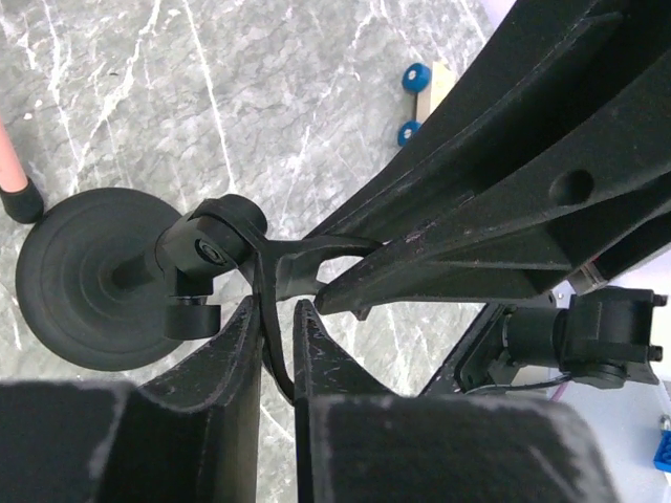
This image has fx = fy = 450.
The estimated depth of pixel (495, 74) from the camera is 4.9 inches.
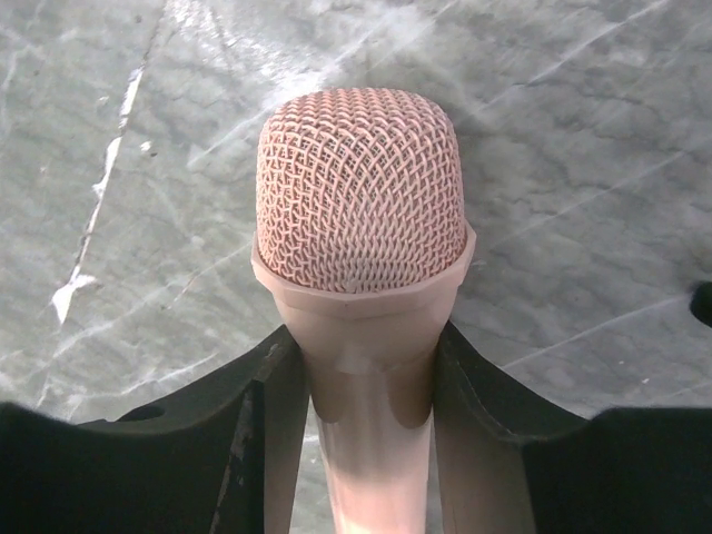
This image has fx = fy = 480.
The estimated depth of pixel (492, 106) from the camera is 4.5 inches.
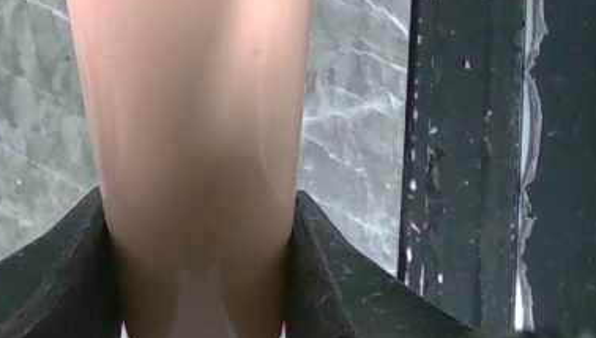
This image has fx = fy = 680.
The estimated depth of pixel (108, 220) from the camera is 4.4 inches.
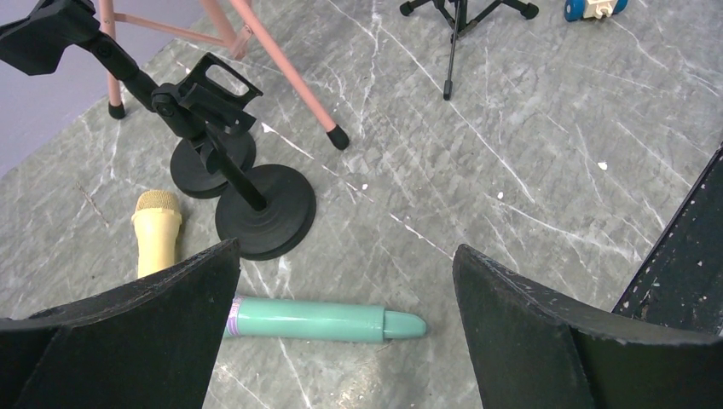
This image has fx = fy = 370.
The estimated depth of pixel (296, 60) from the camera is 20.6 inches.
